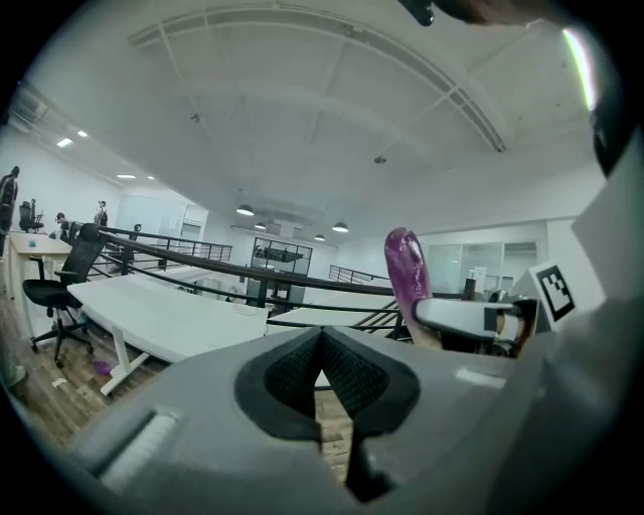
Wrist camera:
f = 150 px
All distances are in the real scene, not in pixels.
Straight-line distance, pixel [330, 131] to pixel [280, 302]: 10.1 feet.
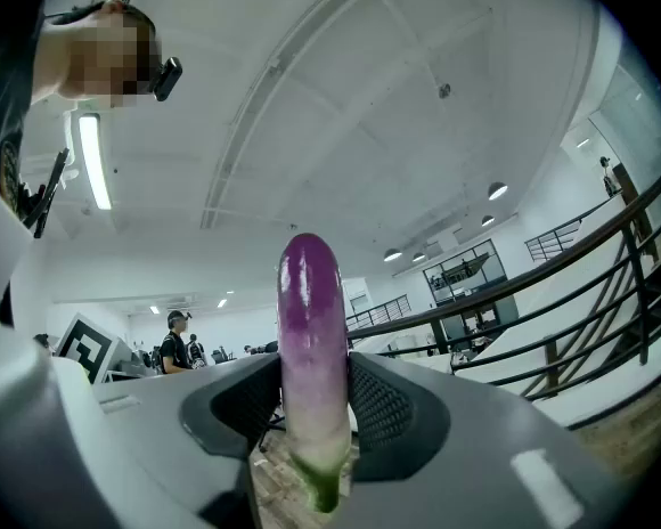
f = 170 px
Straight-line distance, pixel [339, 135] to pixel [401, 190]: 8.1 feet.
